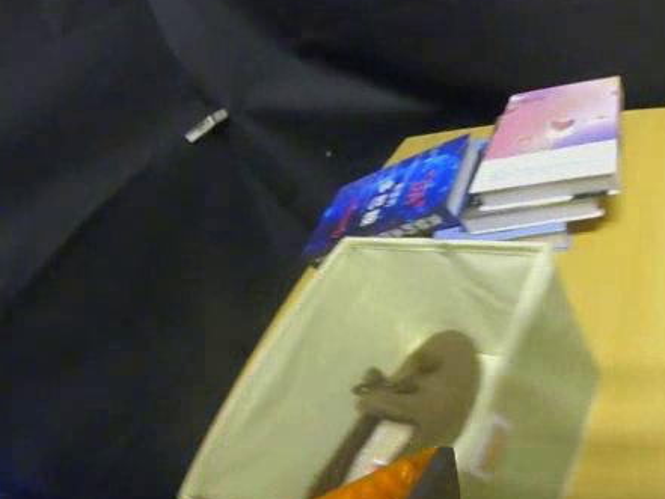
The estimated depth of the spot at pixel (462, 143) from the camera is twenty-six inches.
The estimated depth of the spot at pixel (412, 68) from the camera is thirty-three inches.
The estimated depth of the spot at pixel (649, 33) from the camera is twenty-two inches.
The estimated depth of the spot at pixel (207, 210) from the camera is forty-three inches.
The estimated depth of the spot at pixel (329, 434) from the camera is sixteen inches.
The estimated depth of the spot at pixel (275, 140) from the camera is forty-three inches.
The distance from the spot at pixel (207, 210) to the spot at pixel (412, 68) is twenty-two inches.
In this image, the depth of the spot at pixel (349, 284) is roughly seventeen inches.
